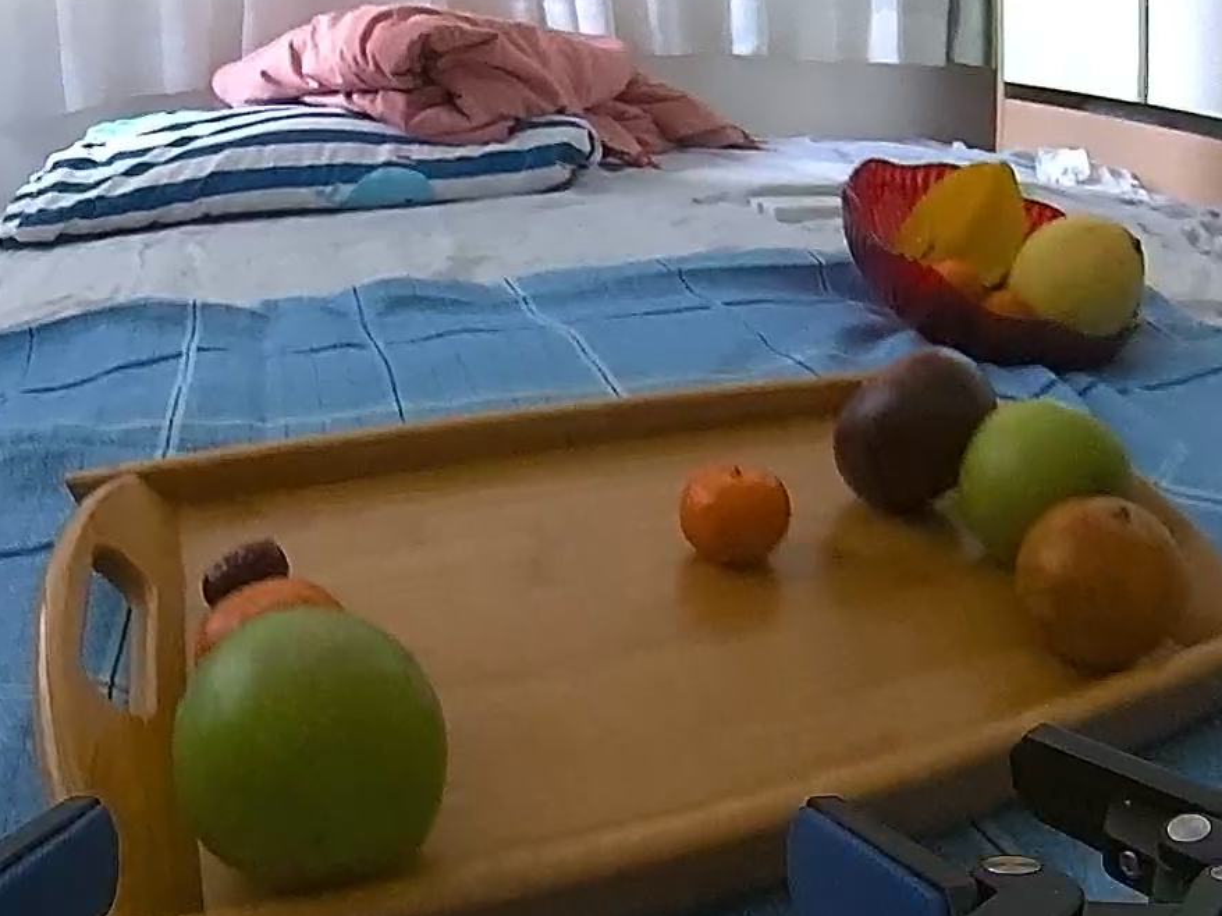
If the dark brown fruit seen at 915,430 were pushed a little toward the left edge of the frame, would it get farther from the centre?
no

Which way, right or left in the camera view, would the green apple need to slide to close the horizontal gap with the small tangerine seen at 734,514?
right

With zero at the image's left edge, would a horizontal ruler reading at the green apple exceed one at the small tangerine seen at 734,514?
no

Is there more horizontal room between the dark brown fruit seen at 915,430 and the right edge of the photo than between it and the left edge?
no

Flicking between left and right images of a stereo camera here, which would appear to jump less: the dark brown fruit seen at 915,430 or the green apple?
the dark brown fruit

Taking min over x of the image's centre point and the red bowl seen at 954,316, which would be picked, the object or the centre?
the centre

